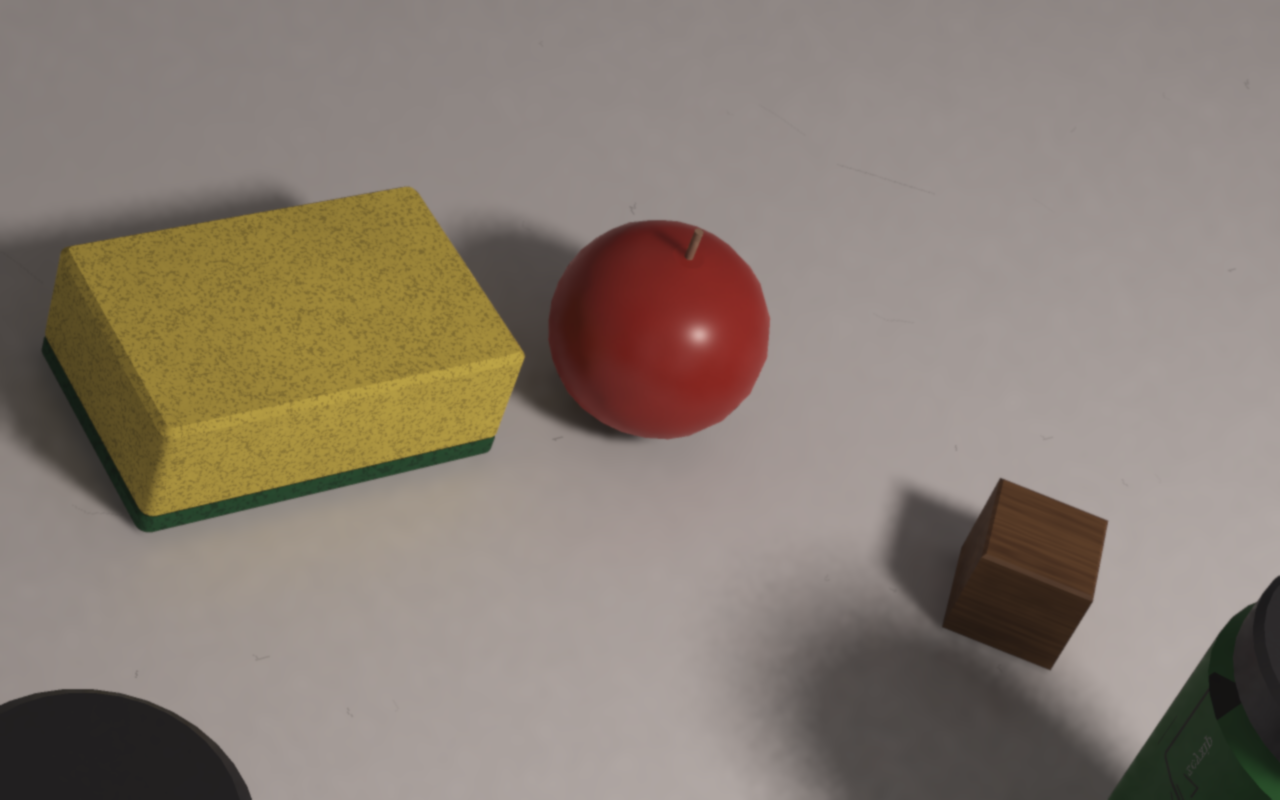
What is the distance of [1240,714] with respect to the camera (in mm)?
676

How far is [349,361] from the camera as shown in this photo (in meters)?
0.780

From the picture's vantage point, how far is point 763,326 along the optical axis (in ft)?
2.721

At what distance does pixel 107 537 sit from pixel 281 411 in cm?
5.8

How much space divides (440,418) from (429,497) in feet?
0.079

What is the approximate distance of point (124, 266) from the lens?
2.562ft

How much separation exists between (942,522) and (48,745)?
0.359m

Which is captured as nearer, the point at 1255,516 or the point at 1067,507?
the point at 1067,507

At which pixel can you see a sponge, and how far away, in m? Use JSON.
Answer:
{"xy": [277, 355], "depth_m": 0.774}

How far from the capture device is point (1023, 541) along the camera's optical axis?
81.7cm

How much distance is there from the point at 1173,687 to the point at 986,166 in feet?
0.726

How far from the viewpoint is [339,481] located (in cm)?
80.0

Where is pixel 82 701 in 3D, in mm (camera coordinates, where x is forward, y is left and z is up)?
(580, 112, -60)

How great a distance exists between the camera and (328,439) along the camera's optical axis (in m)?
0.782

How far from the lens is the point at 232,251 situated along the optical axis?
2.614ft

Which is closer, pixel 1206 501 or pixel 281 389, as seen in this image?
pixel 281 389

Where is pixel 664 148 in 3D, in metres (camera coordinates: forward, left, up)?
(0.945, -0.008, 0.082)

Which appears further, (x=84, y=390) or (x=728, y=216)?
(x=728, y=216)
